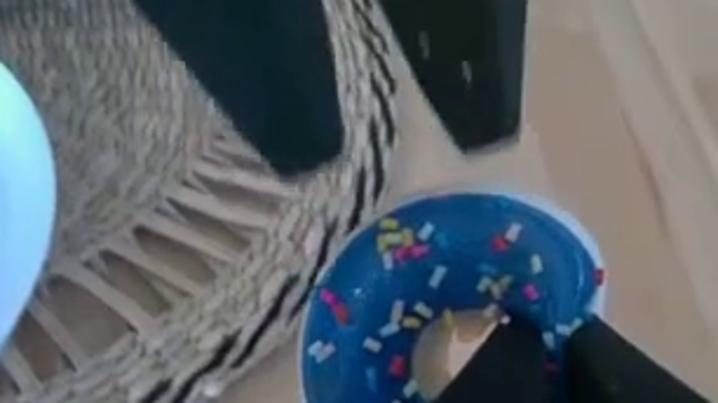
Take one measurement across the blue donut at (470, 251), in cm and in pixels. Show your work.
Real span ≈ 4.4 cm
Edges: (301, 375), (594, 247)
Apparent span = √((594 − 301)² + (375 − 247)²) = 320 px
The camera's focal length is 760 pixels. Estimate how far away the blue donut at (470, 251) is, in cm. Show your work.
Depth = focal length × real span ÷ apparent span = 760 × 4.4 ÷ 320 = 10.5 cm
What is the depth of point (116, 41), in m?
0.298
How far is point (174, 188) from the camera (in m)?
0.266
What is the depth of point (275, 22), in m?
0.096
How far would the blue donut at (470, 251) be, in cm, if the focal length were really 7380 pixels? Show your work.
Depth = focal length × real span ÷ apparent span = 7380 × 4.4 ÷ 320 = 101.5 cm
